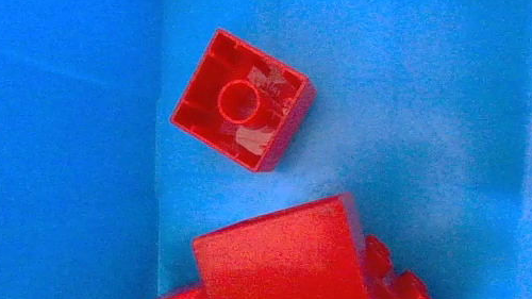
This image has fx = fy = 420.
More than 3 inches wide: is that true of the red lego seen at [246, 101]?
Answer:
Nope.
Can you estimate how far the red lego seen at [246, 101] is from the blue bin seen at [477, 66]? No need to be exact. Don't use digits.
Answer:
Three inches.
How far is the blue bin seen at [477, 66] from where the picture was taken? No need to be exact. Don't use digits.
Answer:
Five inches.
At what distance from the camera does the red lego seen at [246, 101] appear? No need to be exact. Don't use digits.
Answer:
Five inches.
